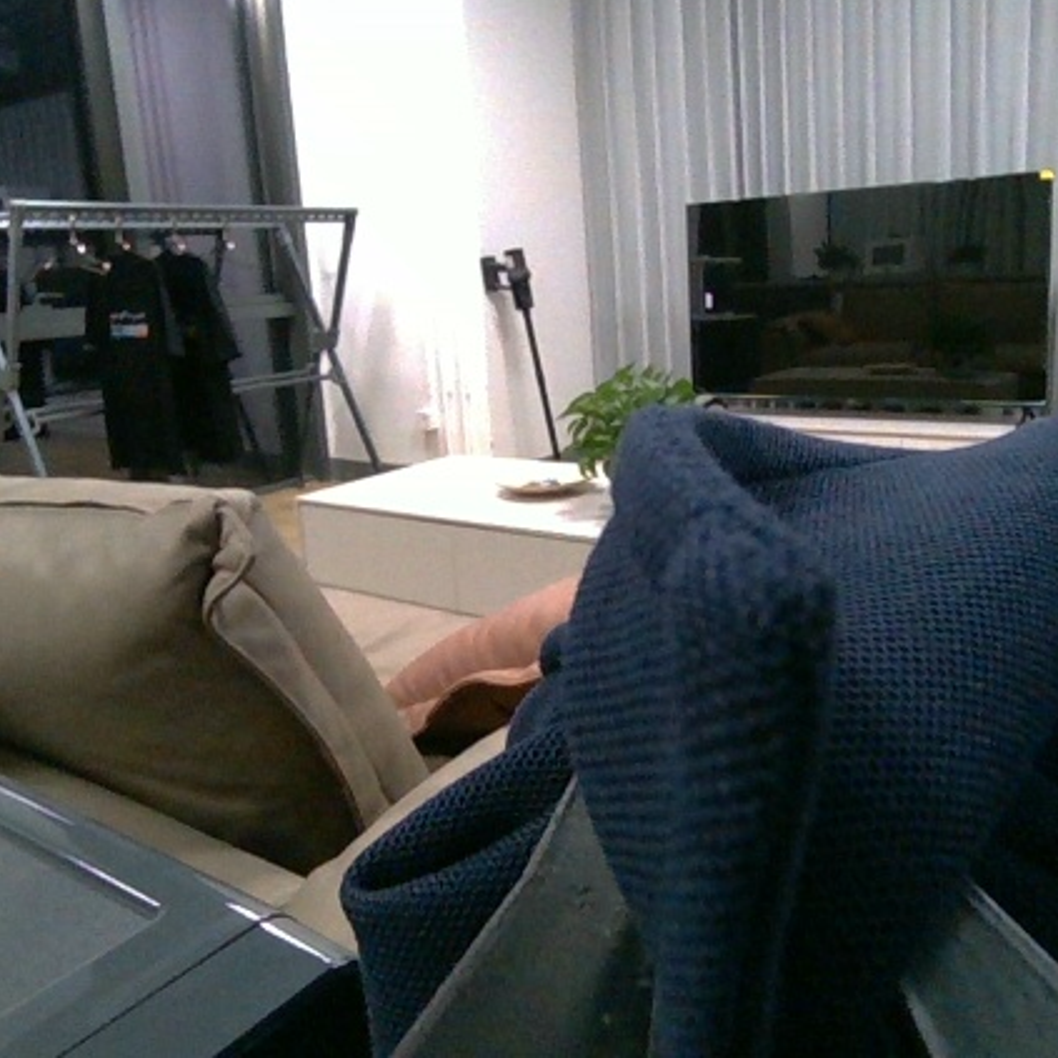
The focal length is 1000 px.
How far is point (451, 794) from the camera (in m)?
0.104
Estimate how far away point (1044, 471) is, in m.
0.097
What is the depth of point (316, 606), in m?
0.610
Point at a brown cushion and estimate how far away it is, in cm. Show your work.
Position in the image: (131, 631)
Edges: (45, 756), (164, 486)
Span in the image = sqrt((164 - 45)^2 + (756 - 486)^2) = 295 px
True span: about 18.0 cm
Depth = focal length * true span / span in the image = 1000 * 18.0 / 295 = 61.0 cm
